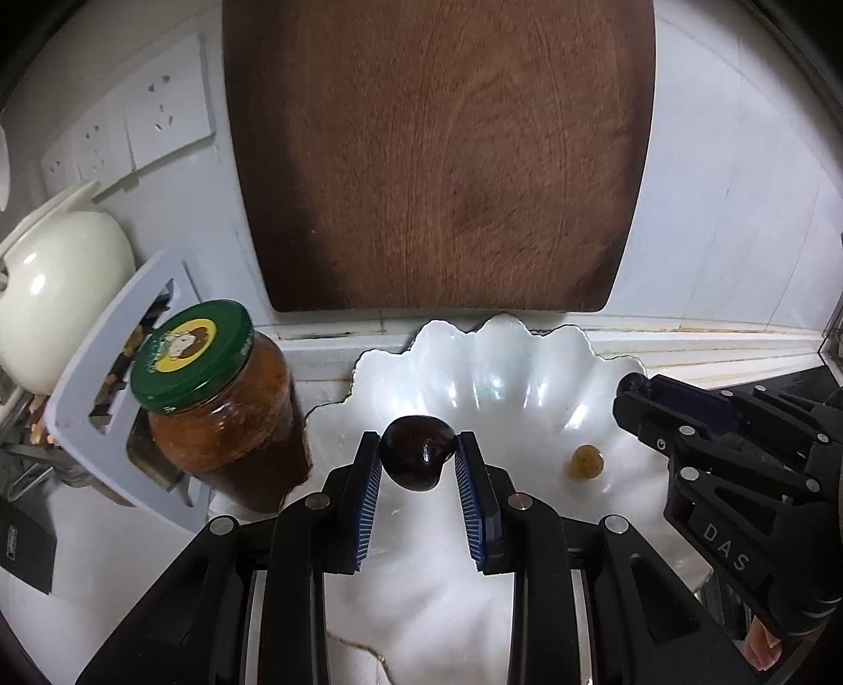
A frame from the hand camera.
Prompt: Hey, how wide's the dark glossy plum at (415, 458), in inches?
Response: Somewhere near 1.0 in.

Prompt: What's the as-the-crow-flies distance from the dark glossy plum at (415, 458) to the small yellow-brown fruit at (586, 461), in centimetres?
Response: About 17.8 cm, straight-line.

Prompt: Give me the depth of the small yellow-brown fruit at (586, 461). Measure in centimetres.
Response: 21.9 cm.

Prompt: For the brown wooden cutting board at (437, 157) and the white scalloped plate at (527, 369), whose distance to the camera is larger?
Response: The white scalloped plate is deeper.

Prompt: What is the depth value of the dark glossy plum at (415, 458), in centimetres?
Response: Estimated at 10.8 cm.

